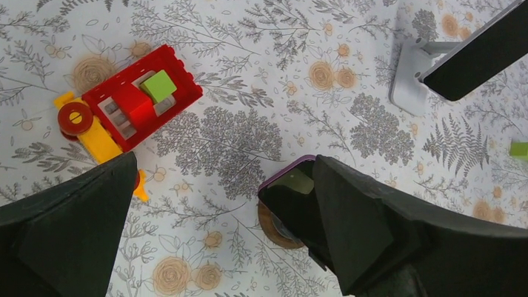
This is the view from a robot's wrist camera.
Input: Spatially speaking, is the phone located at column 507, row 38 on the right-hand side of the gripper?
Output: Yep
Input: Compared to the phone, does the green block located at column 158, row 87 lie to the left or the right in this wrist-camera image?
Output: left
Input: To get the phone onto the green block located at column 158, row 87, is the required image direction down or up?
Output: down
